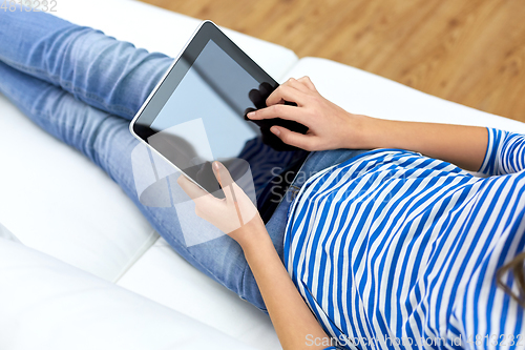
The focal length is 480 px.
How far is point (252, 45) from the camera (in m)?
0.92
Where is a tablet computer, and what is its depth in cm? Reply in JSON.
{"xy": [218, 118], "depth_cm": 64.2}
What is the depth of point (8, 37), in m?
0.77
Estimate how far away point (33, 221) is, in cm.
72.8
